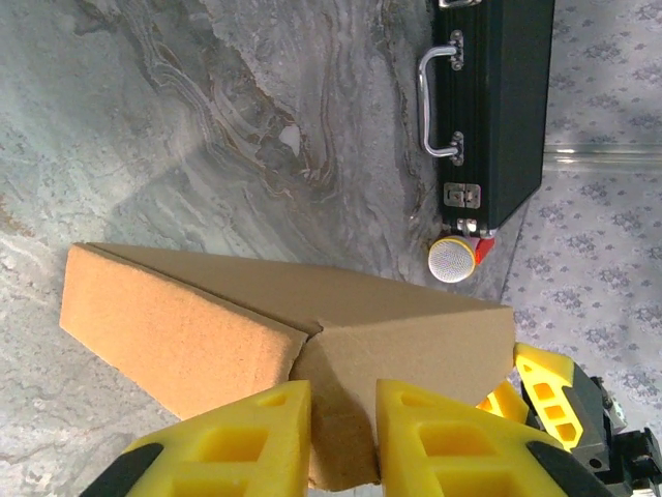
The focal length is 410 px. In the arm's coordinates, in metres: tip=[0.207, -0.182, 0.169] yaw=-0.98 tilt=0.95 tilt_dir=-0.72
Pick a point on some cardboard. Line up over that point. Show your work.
Cardboard: at (208, 330)
Spot straight below the gripper: (233, 353)
Offset right in the image: about -0.001 m
Offset up in the image: about 0.006 m
Image right, in the arm's axes = (cos(yaw), sin(yaw)) = (cos(-0.98), sin(-0.98)) = (0.557, -0.830)
Image up, in the arm's axes = (-sin(yaw), cos(yaw)) = (0.830, 0.557)
Move = offset right * image right + offset up * image up = -0.001 * (0.557, -0.830) + 0.006 * (0.830, 0.557) = (0.004, 0.004) m
Target = tip + move = (0.207, -0.182) + (0.004, 0.004) = (0.211, -0.178) m
Length of the move = sqrt(0.004^2 + 0.004^2) = 0.006 m
Lined up before moving (within 0.02 m)? 0.006 < 0.02, so yes
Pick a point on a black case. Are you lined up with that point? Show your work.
Black case: at (490, 100)
Spot straight below the gripper: (233, 353)
Offset right in the image: about 0.354 m
Offset up in the image: about 0.103 m
Image right, in the arm's axes = (cos(yaw), sin(yaw)) = (cos(-0.98), sin(-0.98)) = (0.557, -0.830)
Image up, in the arm's axes = (-sin(yaw), cos(yaw)) = (0.830, 0.557)
Move = offset right * image right + offset up * image up = 0.354 * (0.557, -0.830) + 0.103 * (0.830, 0.557) = (0.283, -0.236) m
Target = tip + move = (0.207, -0.182) + (0.283, -0.236) = (0.490, -0.418) m
Length of the move = sqrt(0.283^2 + (-0.236)^2) = 0.368 m
Lined up (within 0.02 m)? 0.368 >= 0.02, so no
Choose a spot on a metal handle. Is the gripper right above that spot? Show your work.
Metal handle: at (453, 51)
Spot straight below the gripper: (233, 353)
Offset right in the image: about 0.330 m
Offset up in the image: about 0.147 m
Image right, in the arm's axes = (cos(yaw), sin(yaw)) = (cos(-0.98), sin(-0.98)) = (0.557, -0.830)
Image up, in the arm's axes = (-sin(yaw), cos(yaw)) = (0.830, 0.557)
Move = offset right * image right + offset up * image up = 0.330 * (0.557, -0.830) + 0.147 * (0.830, 0.557) = (0.306, -0.192) m
Target = tip + move = (0.207, -0.182) + (0.306, -0.192) = (0.513, -0.374) m
Length of the move = sqrt(0.306^2 + (-0.192)^2) = 0.361 m
Lined up (within 0.02 m)? 0.361 >= 0.02, so no
